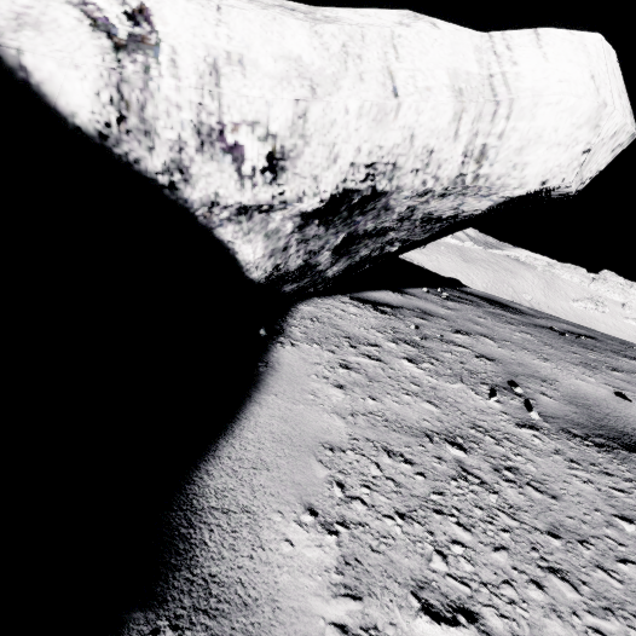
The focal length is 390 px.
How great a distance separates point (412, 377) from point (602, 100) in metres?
2.02

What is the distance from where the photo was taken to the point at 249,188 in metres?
2.19

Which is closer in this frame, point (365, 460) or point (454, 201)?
point (365, 460)

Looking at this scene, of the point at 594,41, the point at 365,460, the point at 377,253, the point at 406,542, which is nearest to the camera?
the point at 406,542

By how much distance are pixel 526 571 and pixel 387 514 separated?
44 centimetres

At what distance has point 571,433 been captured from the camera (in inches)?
88.6

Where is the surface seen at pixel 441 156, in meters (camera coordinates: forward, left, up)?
(2.42, -0.77, 1.02)

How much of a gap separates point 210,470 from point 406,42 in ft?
8.34

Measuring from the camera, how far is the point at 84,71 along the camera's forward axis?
1.59 metres

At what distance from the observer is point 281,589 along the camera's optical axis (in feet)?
3.56

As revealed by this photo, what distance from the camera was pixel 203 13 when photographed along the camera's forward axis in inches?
76.3

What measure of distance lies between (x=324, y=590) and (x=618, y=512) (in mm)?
1337

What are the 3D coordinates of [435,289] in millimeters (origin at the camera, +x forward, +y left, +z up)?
(5779, -1710, 437)

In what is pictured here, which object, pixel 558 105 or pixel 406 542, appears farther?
pixel 558 105

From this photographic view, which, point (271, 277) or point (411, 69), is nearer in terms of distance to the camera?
point (411, 69)

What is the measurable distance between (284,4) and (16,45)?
5.57 ft

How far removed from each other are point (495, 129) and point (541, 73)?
1.31 feet

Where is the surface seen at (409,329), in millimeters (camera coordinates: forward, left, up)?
(3397, -774, -86)

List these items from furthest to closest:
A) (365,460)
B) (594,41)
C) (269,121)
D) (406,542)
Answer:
(594,41) → (269,121) → (365,460) → (406,542)

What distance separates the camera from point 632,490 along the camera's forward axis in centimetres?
187

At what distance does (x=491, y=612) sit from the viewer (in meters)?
1.17

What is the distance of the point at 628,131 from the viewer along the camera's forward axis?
2.62m

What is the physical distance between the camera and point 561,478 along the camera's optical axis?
184 cm
